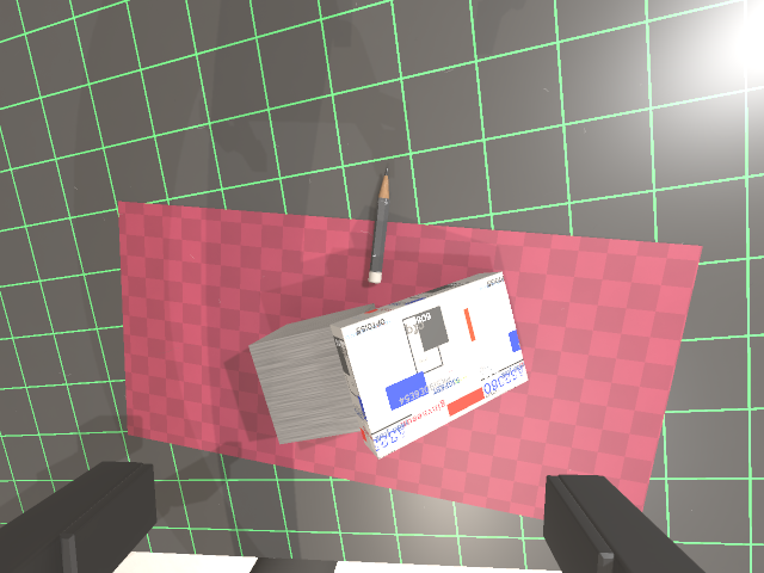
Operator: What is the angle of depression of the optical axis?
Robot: 77°
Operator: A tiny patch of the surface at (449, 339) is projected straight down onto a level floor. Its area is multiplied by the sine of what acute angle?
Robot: 55°
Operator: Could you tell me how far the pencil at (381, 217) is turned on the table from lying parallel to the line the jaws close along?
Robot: 84°
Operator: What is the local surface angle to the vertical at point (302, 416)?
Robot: 90°
